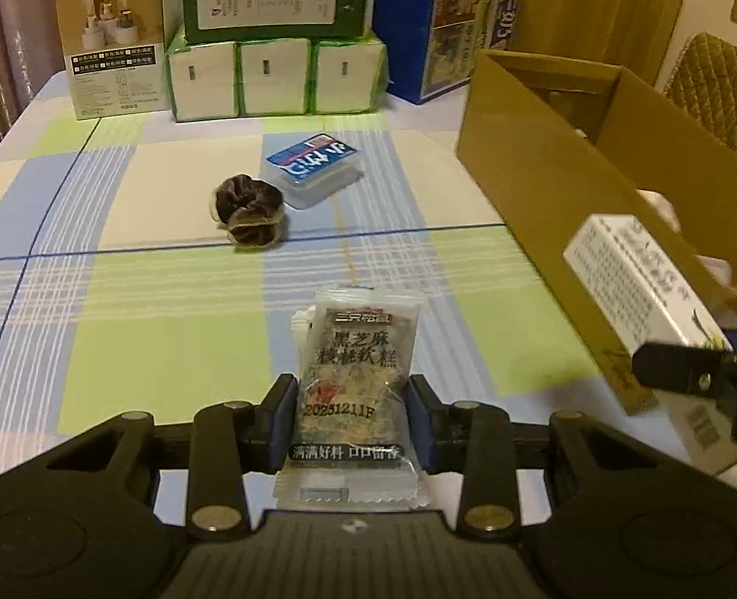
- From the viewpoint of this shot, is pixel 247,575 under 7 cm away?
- yes
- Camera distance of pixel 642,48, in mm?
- 812 mm
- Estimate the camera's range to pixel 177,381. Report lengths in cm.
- 29.0 cm
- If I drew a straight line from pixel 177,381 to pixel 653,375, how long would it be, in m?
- 0.274 m
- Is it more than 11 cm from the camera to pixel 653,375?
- yes
